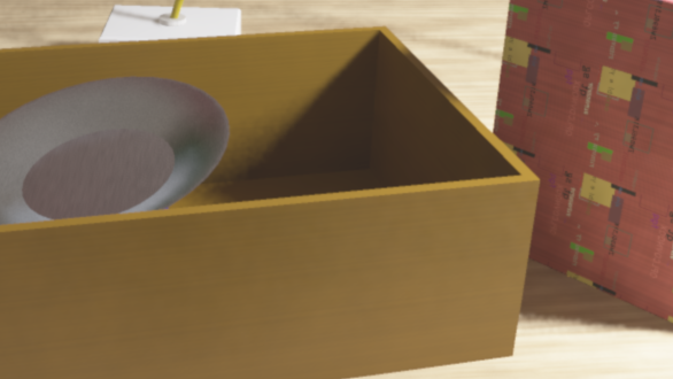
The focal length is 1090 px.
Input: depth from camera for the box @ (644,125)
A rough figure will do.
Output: 678 millimetres
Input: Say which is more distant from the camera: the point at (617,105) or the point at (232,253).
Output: the point at (617,105)
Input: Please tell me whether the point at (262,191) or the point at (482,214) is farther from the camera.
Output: the point at (262,191)
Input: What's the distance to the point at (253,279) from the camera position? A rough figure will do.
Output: 588 millimetres
